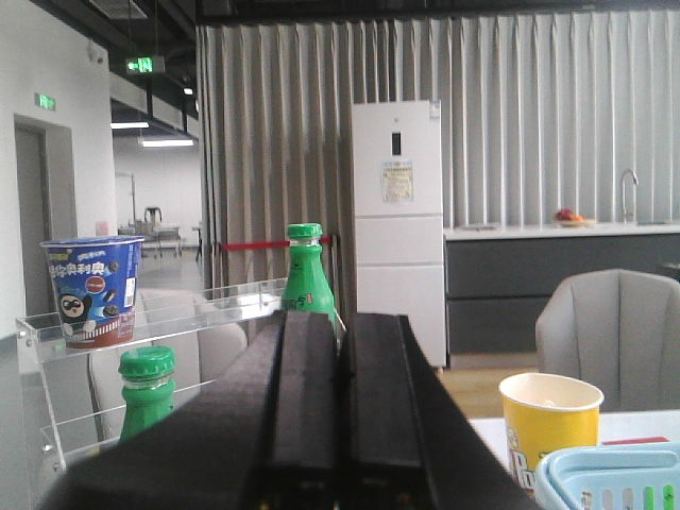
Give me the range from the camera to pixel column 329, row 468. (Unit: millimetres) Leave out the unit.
71
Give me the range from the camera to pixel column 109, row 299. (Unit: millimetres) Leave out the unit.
518
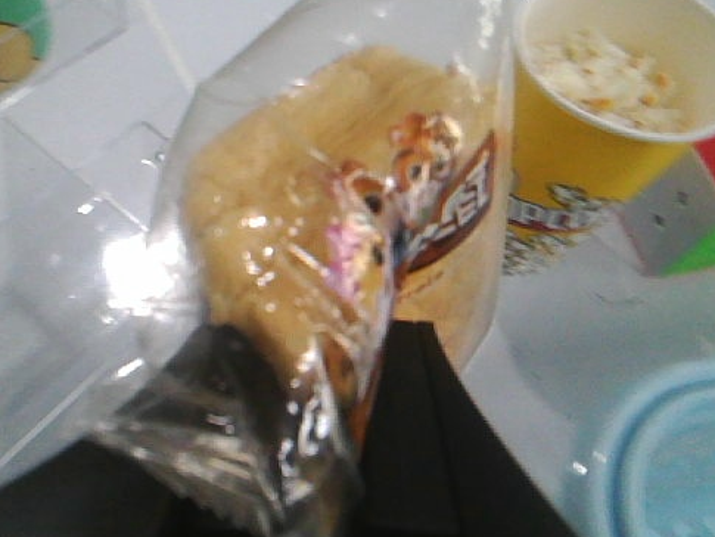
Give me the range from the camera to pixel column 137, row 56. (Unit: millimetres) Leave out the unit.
536
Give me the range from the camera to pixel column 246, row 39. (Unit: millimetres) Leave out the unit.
560
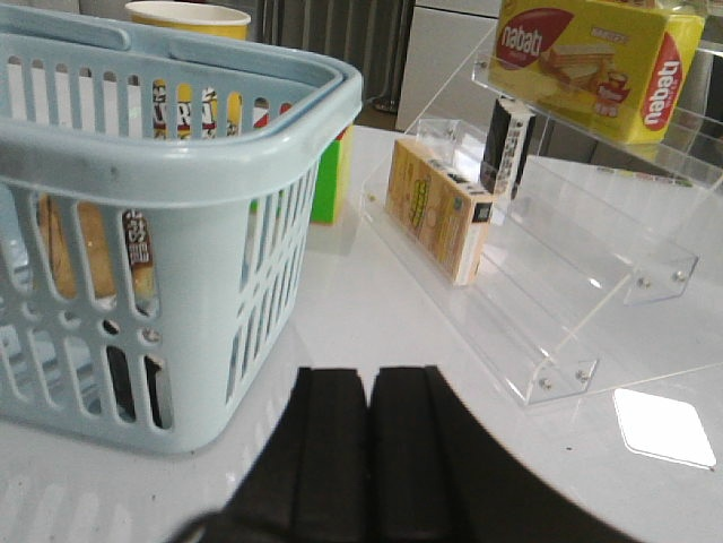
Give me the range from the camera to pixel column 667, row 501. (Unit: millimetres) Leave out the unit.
321
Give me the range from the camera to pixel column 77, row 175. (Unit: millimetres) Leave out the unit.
188
